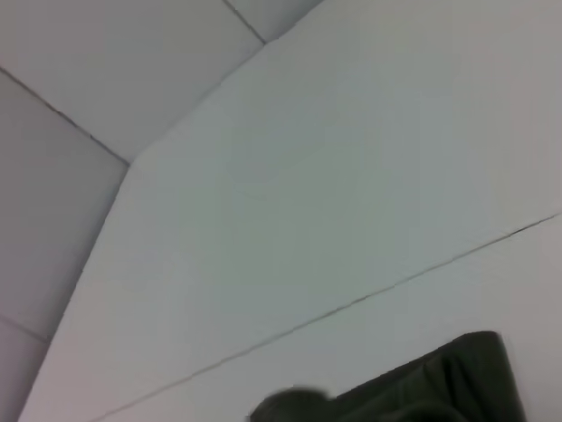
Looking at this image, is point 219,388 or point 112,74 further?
point 112,74

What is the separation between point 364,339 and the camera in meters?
0.352

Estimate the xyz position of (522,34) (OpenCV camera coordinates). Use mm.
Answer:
(182, -132, 416)

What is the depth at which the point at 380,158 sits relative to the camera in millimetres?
459

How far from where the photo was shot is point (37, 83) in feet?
3.204

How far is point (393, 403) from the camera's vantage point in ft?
0.955

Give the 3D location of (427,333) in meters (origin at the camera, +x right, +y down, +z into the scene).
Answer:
(0.085, 0.071, 0.317)

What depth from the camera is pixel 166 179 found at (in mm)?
877

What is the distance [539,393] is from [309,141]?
1.222 ft

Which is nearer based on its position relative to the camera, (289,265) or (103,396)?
(289,265)

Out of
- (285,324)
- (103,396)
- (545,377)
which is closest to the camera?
(545,377)

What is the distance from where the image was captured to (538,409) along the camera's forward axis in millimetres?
247

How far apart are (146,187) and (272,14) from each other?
0.351 metres

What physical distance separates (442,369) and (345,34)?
0.496 meters

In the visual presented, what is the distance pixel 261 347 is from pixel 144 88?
2.179ft

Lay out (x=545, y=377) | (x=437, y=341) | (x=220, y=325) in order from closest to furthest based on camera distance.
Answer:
1. (x=545, y=377)
2. (x=437, y=341)
3. (x=220, y=325)

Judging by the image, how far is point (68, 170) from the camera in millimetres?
994

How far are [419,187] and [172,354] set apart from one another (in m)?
0.293

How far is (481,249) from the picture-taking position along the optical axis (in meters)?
0.324

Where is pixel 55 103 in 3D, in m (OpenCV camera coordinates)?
(-0.407, -0.194, 1.003)

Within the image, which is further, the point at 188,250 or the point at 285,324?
the point at 188,250

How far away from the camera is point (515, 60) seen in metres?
0.404

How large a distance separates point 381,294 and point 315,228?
0.394 feet
